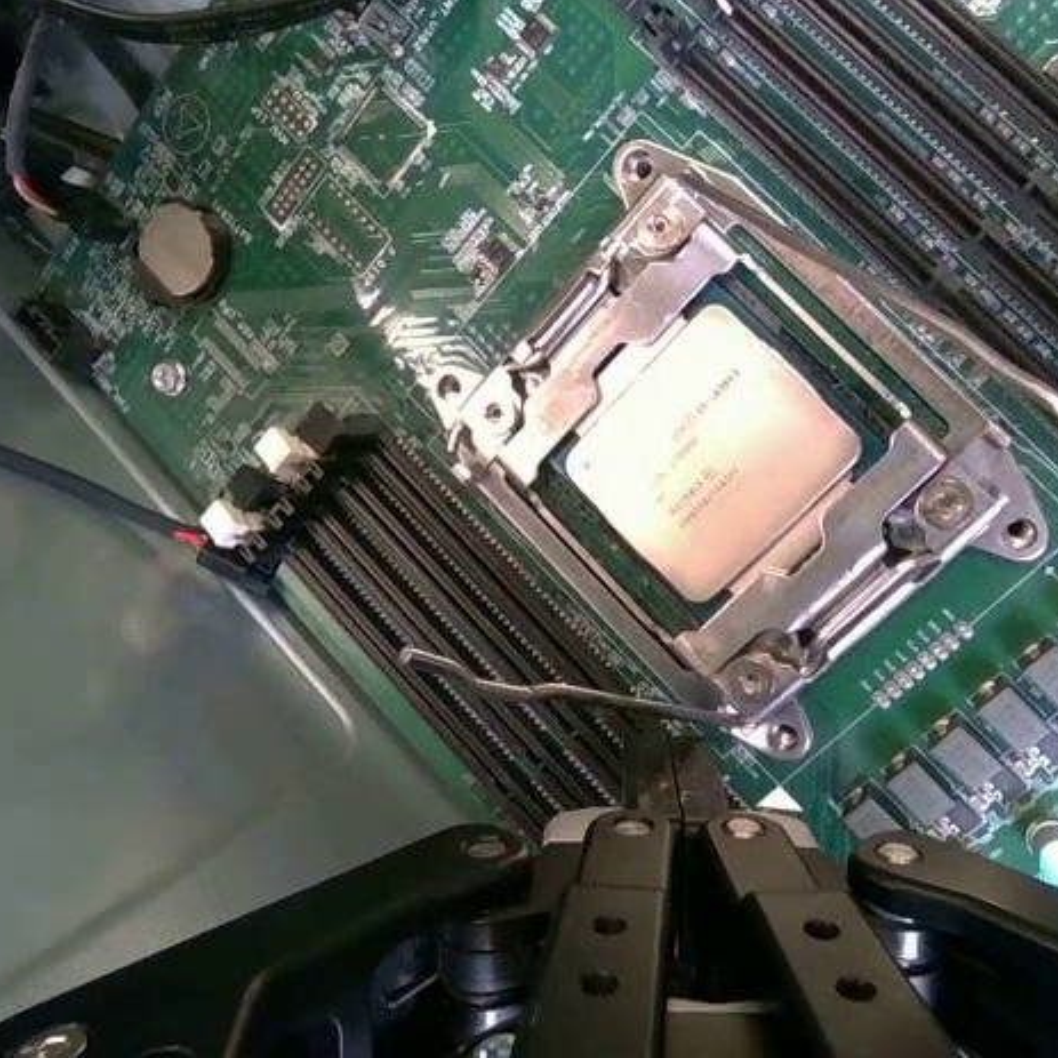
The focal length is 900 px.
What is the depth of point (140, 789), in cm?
14.4
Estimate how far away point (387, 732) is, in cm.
19.4
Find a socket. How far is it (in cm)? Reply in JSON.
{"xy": [960, 519], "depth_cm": 15.2}
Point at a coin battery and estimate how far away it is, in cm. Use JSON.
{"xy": [183, 252], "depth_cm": 19.2}
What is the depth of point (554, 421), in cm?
17.0
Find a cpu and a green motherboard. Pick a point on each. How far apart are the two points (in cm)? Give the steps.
Cpu: pixel (714, 460), depth ≈ 16.1 cm
Green motherboard: pixel (439, 215), depth ≈ 17.9 cm
Gap across the image ≈ 7.2 cm
Depth gap = 17.9 − 16.1 = 1.8 cm
Total distance = √(gap across the image² + depth gap²) = √(7.2² + 1.8²) = 7.4 cm
